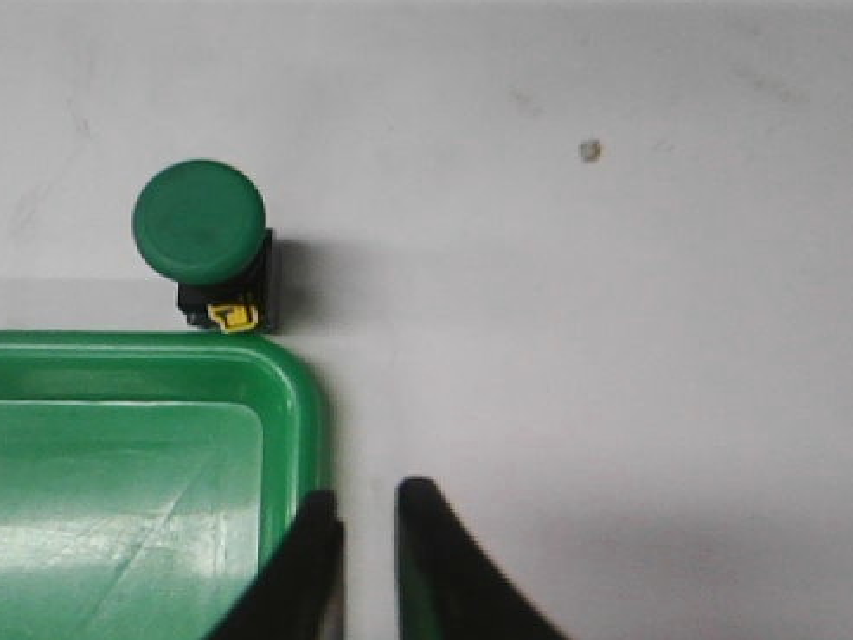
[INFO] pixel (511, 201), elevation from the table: 0.0 centimeters
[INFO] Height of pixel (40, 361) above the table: 2.5 centimeters
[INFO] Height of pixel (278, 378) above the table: 2.6 centimeters
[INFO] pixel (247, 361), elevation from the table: 2.7 centimeters
